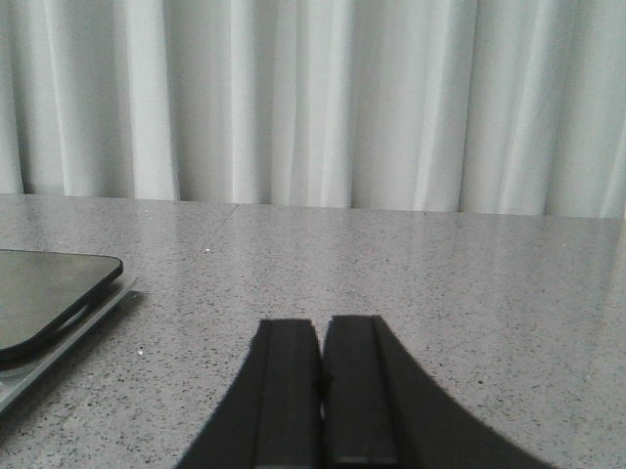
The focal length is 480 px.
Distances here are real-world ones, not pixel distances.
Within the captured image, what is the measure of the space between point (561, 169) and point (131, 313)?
0.634 meters

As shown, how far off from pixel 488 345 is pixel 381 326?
291 millimetres

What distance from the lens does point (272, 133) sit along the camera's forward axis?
0.734 metres

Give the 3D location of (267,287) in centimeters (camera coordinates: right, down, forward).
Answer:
(-3.9, 6.0, 44.4)

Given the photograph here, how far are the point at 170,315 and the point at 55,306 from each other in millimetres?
91

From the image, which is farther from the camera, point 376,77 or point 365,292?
point 376,77

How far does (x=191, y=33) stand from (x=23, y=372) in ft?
1.846

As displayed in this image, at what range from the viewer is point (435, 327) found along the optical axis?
0.381 meters

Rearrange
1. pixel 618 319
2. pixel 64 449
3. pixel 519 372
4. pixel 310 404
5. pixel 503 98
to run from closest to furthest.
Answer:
pixel 310 404 → pixel 64 449 → pixel 519 372 → pixel 618 319 → pixel 503 98

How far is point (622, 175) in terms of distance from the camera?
710mm

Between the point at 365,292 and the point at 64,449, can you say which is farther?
the point at 365,292

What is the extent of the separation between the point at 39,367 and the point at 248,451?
26.4cm

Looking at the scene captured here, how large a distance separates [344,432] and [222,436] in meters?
0.018

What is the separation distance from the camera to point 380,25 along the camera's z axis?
0.679 m

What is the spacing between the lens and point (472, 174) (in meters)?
0.723

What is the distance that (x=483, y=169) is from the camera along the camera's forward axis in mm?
718

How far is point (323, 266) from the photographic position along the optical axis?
497mm

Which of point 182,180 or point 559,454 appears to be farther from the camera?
point 182,180

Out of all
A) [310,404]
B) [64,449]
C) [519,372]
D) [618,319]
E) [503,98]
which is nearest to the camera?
[310,404]

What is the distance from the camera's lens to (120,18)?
0.699 meters

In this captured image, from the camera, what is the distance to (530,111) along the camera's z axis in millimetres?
674

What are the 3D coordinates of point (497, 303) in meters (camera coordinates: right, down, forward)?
(0.165, 0.071, 0.426)

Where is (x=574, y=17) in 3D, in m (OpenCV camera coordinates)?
(0.355, -0.276, 0.651)
